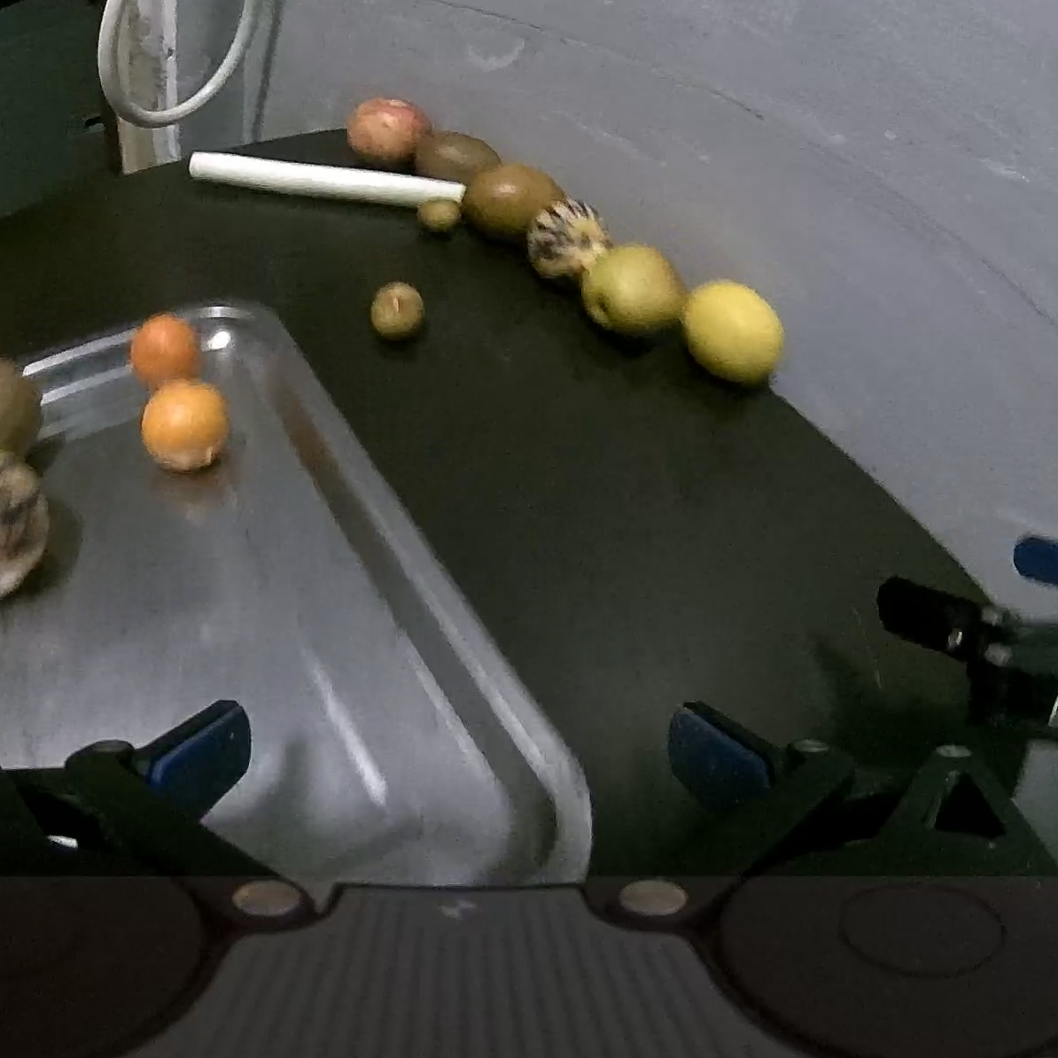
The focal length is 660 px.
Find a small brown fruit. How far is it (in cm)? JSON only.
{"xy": [397, 311], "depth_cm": 30.3}
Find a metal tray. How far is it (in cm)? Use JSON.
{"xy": [313, 608], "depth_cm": 22.6}
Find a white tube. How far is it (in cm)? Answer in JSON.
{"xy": [326, 180], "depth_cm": 39.7}
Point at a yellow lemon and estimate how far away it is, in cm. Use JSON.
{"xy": [732, 330], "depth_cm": 31.6}
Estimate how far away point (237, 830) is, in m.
0.176
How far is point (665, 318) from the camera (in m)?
0.328
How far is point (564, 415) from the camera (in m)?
0.310
